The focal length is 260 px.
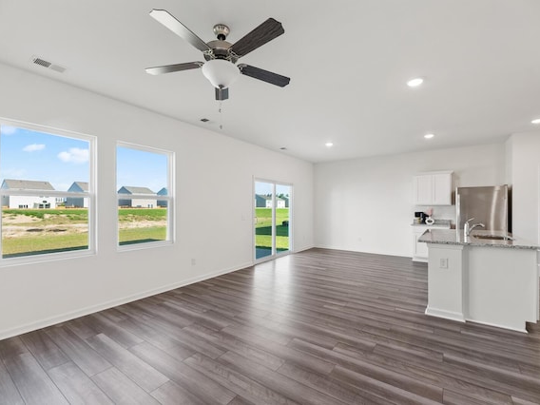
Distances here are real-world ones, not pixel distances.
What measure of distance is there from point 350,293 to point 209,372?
270cm

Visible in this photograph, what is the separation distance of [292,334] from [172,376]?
1279 millimetres

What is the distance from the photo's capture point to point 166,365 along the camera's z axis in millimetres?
2260

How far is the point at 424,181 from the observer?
6.69 m

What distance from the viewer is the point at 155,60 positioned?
2665 mm

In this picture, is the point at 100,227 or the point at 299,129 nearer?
the point at 100,227

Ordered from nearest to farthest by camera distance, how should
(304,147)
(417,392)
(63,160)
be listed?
(417,392)
(63,160)
(304,147)

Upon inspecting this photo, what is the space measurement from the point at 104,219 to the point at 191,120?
2.17 meters

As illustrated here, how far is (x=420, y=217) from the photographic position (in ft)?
22.5

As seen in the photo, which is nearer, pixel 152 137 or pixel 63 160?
pixel 63 160

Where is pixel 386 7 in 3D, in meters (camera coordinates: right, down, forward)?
(0.89, -1.49, 1.98)

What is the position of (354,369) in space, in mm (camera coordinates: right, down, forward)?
(725, 1445, 2235)

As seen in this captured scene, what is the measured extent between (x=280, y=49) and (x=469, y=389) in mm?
3281

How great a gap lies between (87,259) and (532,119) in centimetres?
736

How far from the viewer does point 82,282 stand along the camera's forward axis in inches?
129

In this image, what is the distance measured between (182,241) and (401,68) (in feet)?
13.5

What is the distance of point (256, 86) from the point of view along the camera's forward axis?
3.23 metres

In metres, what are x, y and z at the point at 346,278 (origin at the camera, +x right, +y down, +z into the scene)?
(1.50, 1.49, 5.07)

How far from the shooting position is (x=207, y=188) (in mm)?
5085

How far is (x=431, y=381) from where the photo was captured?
6.85ft

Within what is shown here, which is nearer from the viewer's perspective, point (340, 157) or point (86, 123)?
point (86, 123)

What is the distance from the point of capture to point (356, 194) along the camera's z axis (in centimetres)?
808

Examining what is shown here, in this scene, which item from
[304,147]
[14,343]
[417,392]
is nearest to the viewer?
[417,392]
